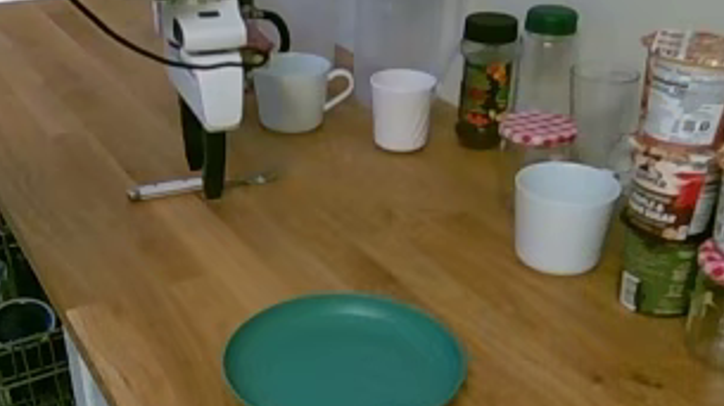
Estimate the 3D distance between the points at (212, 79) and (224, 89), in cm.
1.5
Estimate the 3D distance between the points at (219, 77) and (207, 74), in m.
0.01
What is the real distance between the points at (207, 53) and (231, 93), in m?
0.04
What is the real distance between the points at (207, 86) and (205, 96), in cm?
1.0
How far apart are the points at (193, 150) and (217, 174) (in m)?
0.09
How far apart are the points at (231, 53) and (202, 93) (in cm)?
5.0
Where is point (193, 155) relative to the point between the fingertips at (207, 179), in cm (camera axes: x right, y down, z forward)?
-2.0, -3.2, 2.3
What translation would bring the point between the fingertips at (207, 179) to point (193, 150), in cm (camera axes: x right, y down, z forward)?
-1.9, -3.7, 1.9
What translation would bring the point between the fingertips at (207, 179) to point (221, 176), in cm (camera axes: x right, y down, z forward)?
2.2, 0.5, -5.1
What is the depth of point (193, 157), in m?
1.08
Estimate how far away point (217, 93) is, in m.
0.91
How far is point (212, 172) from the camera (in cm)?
100.1
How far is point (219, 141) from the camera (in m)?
0.98
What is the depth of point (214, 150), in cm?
98.4
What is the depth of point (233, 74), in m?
0.91
